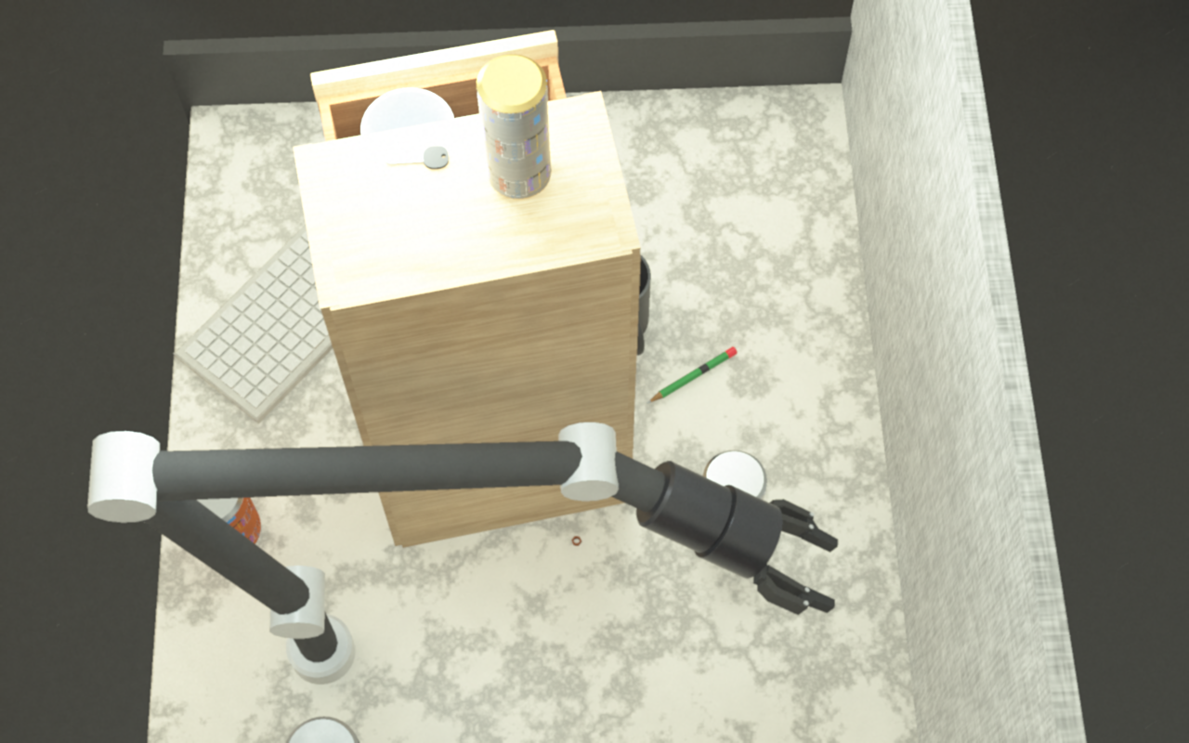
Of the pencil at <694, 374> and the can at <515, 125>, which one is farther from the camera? The pencil.
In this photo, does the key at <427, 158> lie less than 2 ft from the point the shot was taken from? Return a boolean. False
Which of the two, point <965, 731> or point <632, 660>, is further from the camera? Point <632, 660>.
